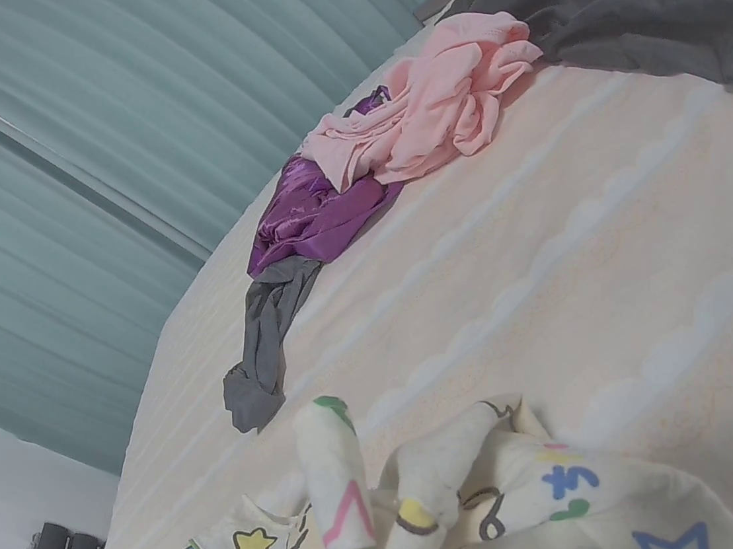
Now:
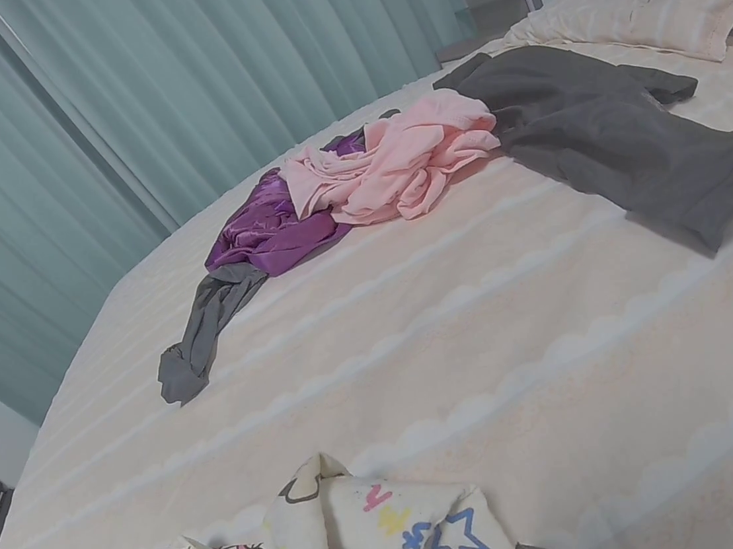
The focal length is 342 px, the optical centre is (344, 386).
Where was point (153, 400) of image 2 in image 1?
[226, 431]
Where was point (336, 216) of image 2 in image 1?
[381, 177]
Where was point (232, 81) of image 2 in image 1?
[222, 98]
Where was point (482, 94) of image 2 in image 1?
[503, 6]
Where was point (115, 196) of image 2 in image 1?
[142, 241]
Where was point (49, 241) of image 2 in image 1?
[90, 300]
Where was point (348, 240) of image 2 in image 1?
[405, 198]
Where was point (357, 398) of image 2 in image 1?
[496, 374]
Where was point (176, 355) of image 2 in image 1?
[240, 376]
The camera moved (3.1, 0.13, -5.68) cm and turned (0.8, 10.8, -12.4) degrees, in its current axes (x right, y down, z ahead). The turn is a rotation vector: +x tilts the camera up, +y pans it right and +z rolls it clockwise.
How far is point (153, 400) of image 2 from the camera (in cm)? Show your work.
Same point in image 1: (226, 431)
Lens distortion: too large to triangulate
Depth by eye ≈ 35.9 cm
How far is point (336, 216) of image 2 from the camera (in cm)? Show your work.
Same point in image 1: (381, 177)
Lens distortion: too large to triangulate
Depth by eye ≈ 36.3 cm
